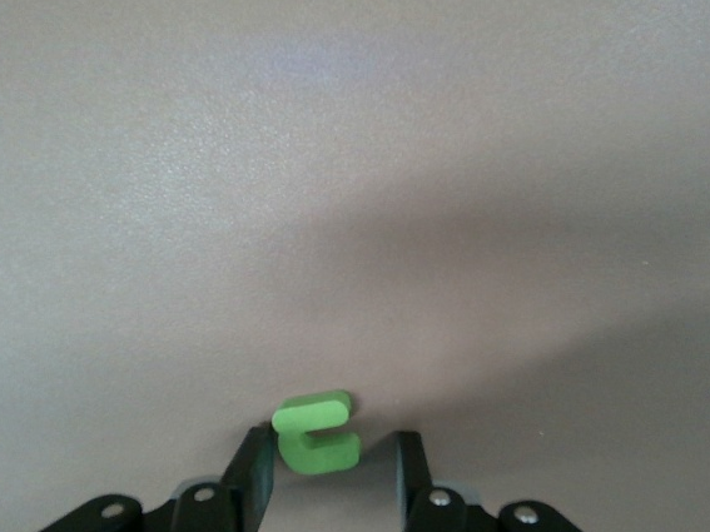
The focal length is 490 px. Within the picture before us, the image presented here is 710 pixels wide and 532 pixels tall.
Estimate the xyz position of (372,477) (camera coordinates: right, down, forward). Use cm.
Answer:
(0.6, 7.0, 15.7)

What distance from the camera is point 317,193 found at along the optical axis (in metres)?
0.146

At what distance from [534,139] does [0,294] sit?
17.6 cm

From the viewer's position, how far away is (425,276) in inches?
5.75

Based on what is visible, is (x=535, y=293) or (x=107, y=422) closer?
(x=535, y=293)

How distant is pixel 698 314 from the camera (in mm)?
139

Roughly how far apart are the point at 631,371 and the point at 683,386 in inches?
0.64

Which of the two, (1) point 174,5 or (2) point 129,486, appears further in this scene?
(2) point 129,486

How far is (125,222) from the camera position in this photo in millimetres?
154

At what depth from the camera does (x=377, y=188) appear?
144 mm

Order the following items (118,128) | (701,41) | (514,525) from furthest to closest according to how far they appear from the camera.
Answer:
(118,128)
(701,41)
(514,525)

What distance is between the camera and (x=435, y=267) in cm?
14.5

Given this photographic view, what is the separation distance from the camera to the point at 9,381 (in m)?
0.166

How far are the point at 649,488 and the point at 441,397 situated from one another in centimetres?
7.2

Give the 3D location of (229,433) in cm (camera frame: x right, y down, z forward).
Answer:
(-4.2, 5.6, 16.0)

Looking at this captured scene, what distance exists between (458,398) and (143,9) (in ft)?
0.493

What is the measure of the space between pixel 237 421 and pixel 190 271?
0.169 feet

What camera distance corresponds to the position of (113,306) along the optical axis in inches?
6.22

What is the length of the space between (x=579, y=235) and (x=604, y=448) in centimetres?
6.8

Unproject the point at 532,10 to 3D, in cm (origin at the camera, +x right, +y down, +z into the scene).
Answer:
(4.9, -7.0, 13.3)

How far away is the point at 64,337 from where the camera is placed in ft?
0.530

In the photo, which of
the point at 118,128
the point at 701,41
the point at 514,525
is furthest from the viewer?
the point at 118,128
